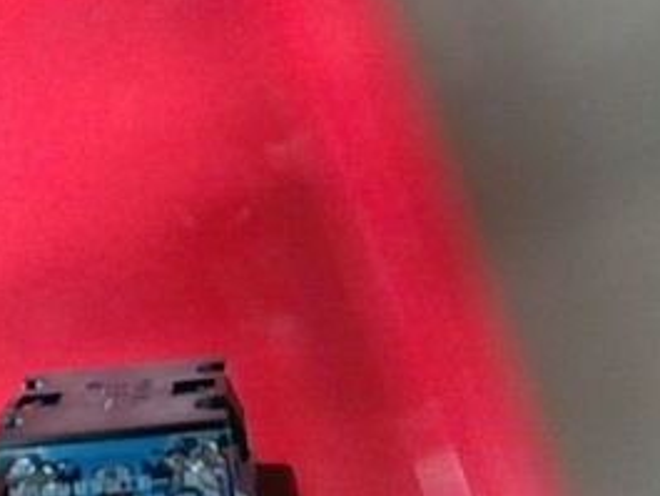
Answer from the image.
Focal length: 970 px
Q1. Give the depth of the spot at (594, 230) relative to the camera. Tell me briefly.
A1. Roughly 25.5 centimetres from the viewpoint.

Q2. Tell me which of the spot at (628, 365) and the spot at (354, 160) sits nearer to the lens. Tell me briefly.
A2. The closer one is the spot at (354, 160).

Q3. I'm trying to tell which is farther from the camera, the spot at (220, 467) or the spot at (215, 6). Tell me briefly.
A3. The spot at (215, 6) is more distant.

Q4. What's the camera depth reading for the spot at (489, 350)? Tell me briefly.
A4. I'd say 24.5 centimetres.

